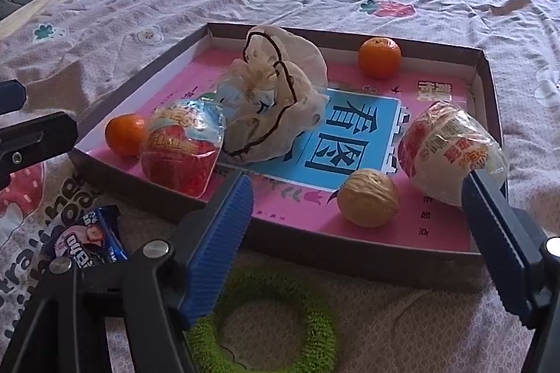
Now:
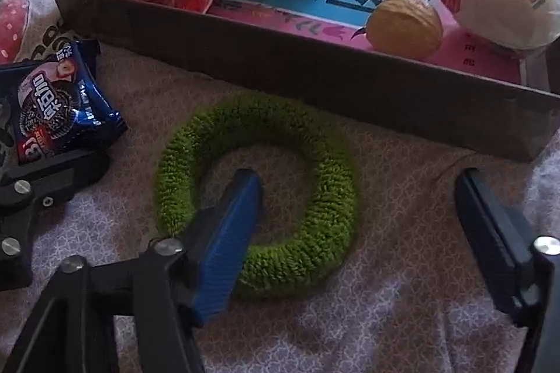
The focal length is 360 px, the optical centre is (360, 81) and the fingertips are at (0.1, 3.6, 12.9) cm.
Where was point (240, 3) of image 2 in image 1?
[232, 169]
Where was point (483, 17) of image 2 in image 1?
[432, 183]
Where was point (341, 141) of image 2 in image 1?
[323, 296]
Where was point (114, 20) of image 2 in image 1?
[126, 183]
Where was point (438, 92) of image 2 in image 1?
[393, 259]
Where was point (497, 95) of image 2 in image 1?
[441, 259]
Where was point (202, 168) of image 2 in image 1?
[221, 318]
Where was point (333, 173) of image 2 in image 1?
[318, 322]
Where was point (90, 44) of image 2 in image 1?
[110, 208]
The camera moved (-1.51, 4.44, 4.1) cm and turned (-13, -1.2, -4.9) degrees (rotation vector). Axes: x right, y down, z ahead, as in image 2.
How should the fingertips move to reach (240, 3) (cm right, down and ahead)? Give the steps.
In image 1: (232, 169)
Lens distortion: too large to triangulate
Estimated depth ≈ 19.8 cm
Right of the camera ≈ -7.0 cm
Down from the camera ≈ -4.6 cm
Offset = (right, down, depth) - fingertips = (-7.0, -4.6, 19.8) - (0.1, 3.6, 12.9) = (-7.1, -8.2, 6.9) cm
Would closing now pinch that exact spot? no
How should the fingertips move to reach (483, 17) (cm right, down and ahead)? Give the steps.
In image 1: (432, 183)
Lens distortion: too large to triangulate
Estimated depth ≈ 15.5 cm
Right of the camera ≈ 5.6 cm
Down from the camera ≈ -2.9 cm
Offset = (right, down, depth) - fingertips = (5.6, -2.9, 15.5) - (0.1, 3.6, 12.9) = (5.5, -6.5, 2.6) cm
Would closing now pinch that exact spot? no
